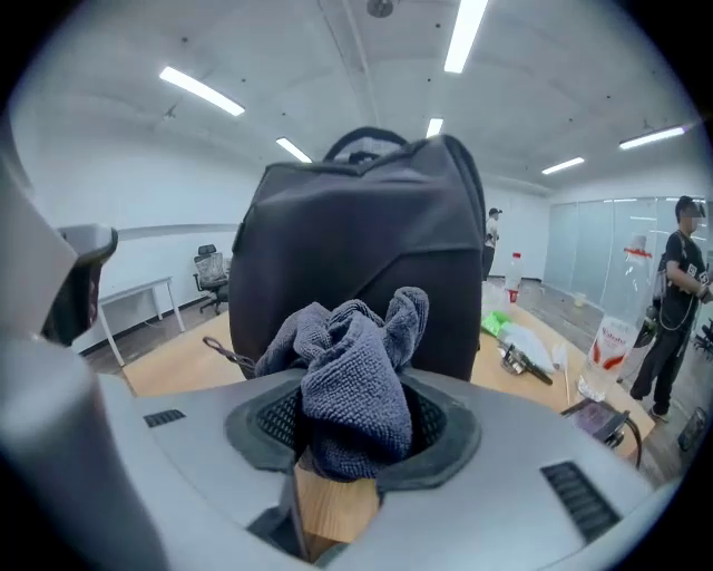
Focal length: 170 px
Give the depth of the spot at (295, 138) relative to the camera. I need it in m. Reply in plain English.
The range from the camera to the spot at (295, 138) is 3.079 m.
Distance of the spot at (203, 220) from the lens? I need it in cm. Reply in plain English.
From the viewpoint of this photo, the spot at (203, 220) is 249.5 cm away.
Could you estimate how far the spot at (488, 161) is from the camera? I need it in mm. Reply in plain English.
The spot at (488, 161) lies at roughly 3006 mm from the camera.
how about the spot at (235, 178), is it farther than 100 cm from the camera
Yes.
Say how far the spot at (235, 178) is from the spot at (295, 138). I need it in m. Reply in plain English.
The straight-line distance between the spot at (235, 178) and the spot at (295, 138) is 1.647 m.
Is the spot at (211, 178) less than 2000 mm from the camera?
No.
